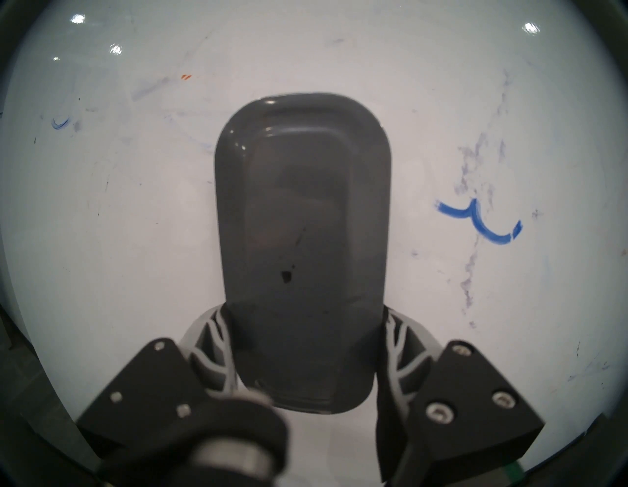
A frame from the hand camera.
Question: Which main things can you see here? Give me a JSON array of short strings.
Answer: ["dark grey rounded tray-like object", "two gripper fingers", "white surface", "pen marks and smudges"]

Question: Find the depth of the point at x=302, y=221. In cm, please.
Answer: 7.7 centimeters.

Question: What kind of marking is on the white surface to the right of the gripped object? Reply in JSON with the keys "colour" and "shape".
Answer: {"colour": "blue", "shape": "wavy curved stroke"}

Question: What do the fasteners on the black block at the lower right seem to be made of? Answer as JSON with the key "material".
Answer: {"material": "metal"}

